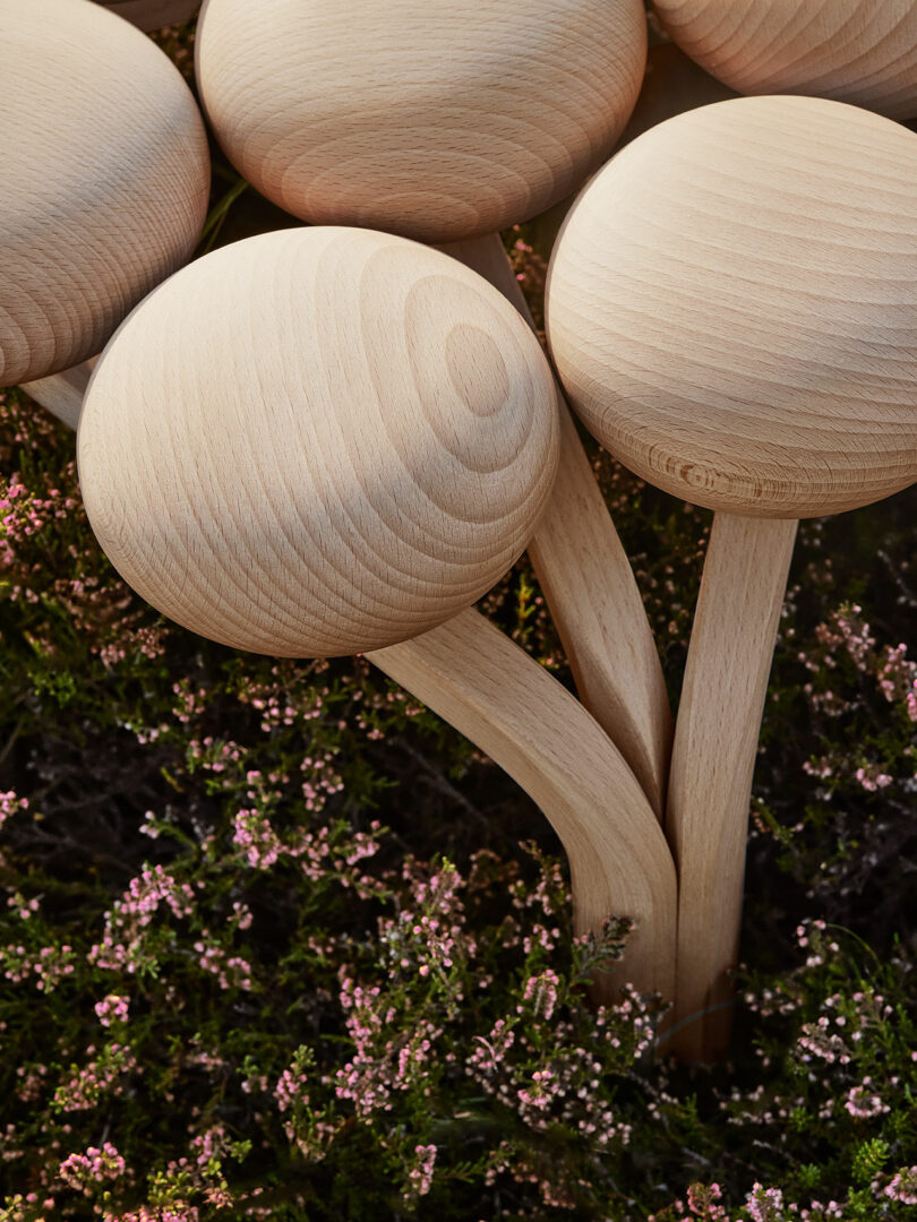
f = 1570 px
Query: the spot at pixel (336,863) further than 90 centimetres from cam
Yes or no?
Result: no
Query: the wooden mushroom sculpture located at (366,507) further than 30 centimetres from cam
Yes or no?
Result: yes
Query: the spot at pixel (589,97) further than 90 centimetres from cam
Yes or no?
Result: no
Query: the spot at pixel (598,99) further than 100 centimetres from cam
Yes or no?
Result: no
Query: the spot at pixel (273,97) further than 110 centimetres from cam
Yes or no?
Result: no
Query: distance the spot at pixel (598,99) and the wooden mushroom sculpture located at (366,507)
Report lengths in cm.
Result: The distance is about 15.3 centimetres.
